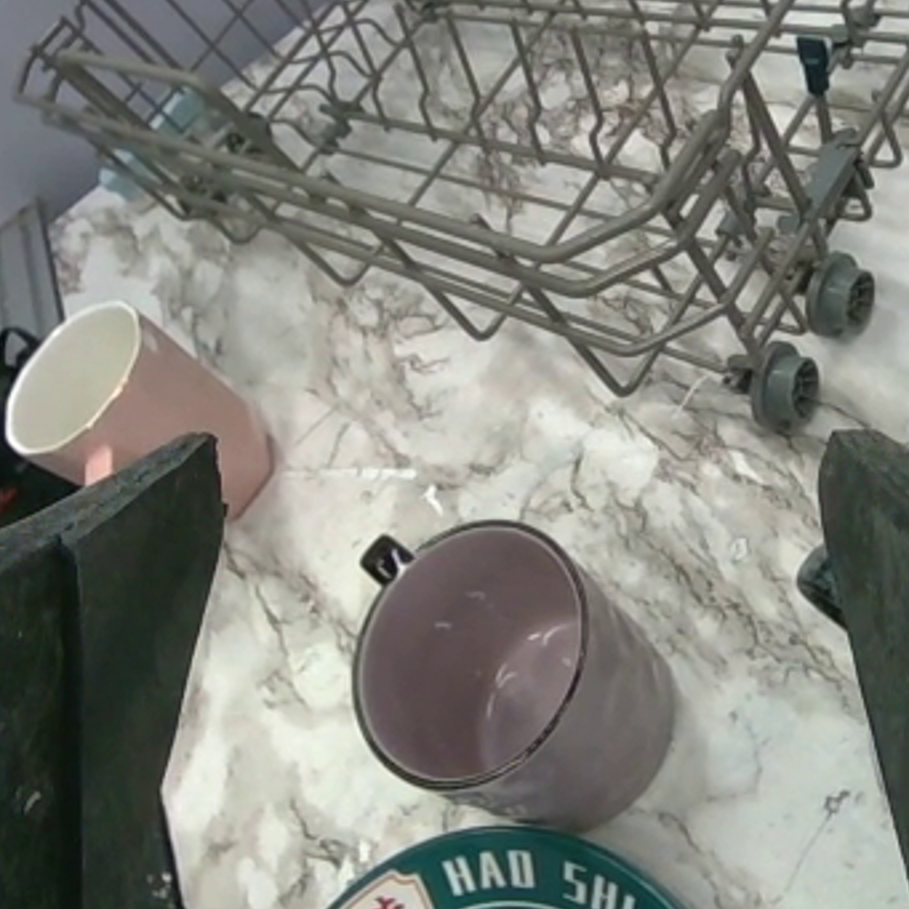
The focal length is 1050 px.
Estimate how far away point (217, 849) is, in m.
0.443
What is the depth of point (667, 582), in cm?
42.1
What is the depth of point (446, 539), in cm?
37.2
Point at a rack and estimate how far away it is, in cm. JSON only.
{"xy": [633, 46], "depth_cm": 63.0}
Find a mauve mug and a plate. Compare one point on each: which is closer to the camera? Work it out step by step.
Mauve mug: at (507, 689), depth ~ 41.5 cm
Plate: at (502, 889), depth ~ 35.9 cm
Compare the depths: 35.9 < 41.5
Closer to the camera: plate
